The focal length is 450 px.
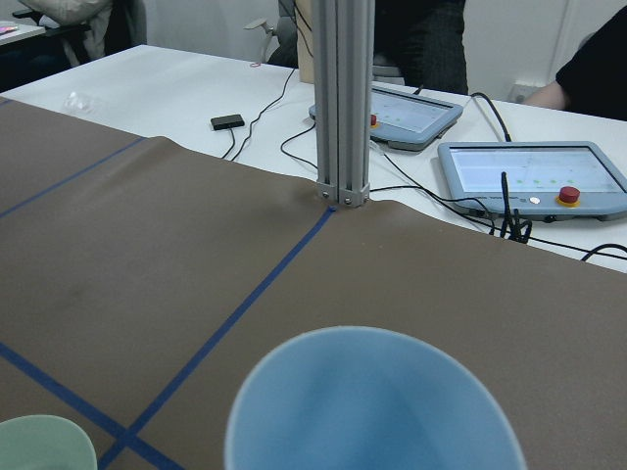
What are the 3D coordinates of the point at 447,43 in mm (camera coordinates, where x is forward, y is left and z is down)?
(1154, -341, -485)

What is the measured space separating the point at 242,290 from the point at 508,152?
57.9 cm

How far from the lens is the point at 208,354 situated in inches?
16.23

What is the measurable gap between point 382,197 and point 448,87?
0.600m

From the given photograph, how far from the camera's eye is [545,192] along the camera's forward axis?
71.3cm

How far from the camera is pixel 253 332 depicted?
431 millimetres

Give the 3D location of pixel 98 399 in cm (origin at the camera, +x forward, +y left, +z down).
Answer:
(38.0, 18.1, 14.0)

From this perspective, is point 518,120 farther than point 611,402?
Yes

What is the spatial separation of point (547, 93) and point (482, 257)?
80.7 cm

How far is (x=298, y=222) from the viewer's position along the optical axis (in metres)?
0.564

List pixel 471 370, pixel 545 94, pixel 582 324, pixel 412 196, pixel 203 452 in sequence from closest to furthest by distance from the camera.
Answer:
1. pixel 203 452
2. pixel 471 370
3. pixel 582 324
4. pixel 412 196
5. pixel 545 94

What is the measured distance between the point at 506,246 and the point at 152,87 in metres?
0.908

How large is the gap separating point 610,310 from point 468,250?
0.482 ft

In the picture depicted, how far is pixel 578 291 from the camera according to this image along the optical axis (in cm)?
46.0

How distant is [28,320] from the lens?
45.1 centimetres

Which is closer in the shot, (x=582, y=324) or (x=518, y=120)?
(x=582, y=324)

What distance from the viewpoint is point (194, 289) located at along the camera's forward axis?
18.85 inches

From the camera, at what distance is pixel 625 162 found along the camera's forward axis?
2.607ft

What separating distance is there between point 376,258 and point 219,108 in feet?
2.084

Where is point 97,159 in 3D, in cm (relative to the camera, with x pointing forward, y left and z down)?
(71.1, 34.0, -11.7)

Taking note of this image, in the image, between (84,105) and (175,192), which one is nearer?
(175,192)

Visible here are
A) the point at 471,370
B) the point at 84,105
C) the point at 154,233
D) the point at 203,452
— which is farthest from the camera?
the point at 84,105

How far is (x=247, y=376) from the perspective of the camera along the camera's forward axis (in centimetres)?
39.4
